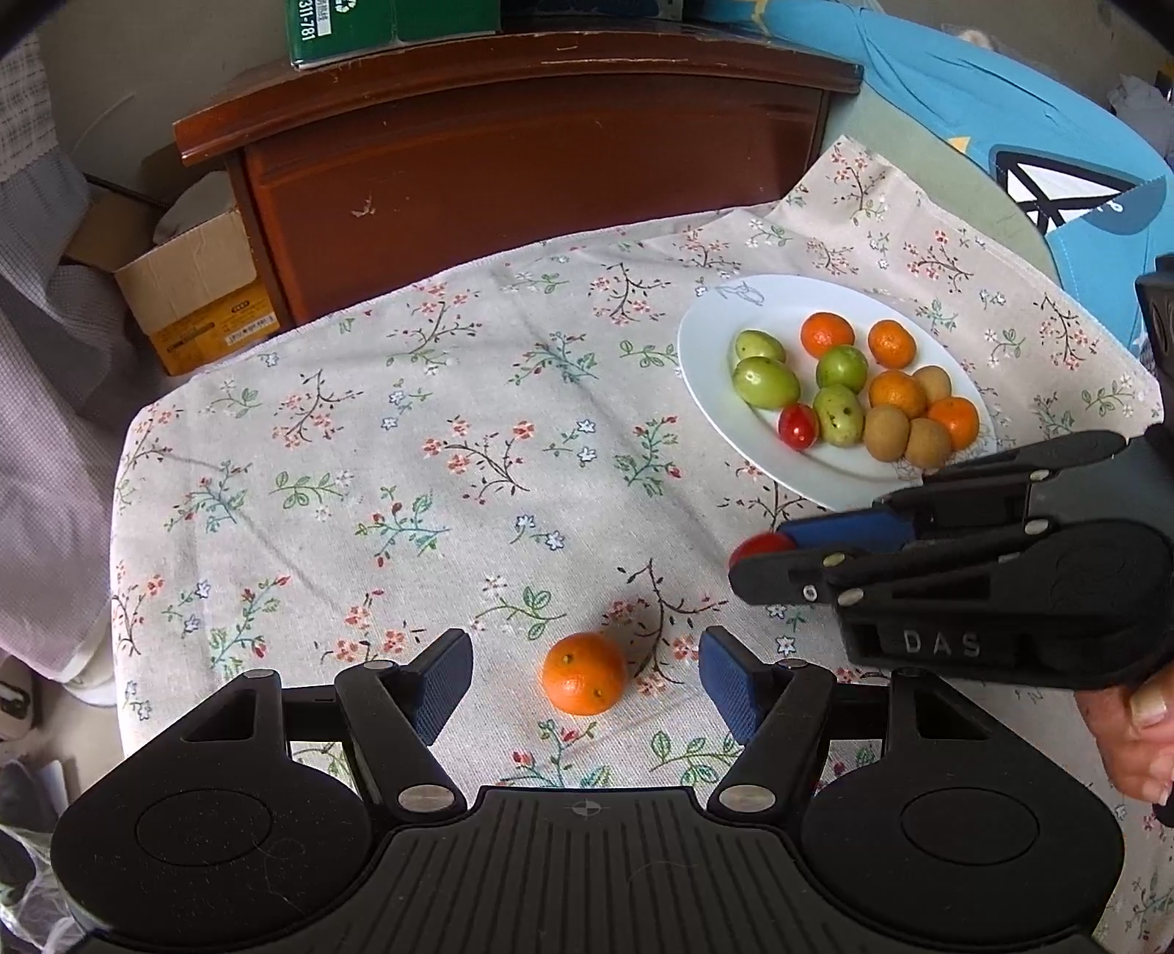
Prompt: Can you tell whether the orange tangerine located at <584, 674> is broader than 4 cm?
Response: No

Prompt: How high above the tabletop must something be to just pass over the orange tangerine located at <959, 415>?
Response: It reaches 3.3 cm.

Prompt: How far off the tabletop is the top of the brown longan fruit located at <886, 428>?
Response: Its top is 3.0 cm up.

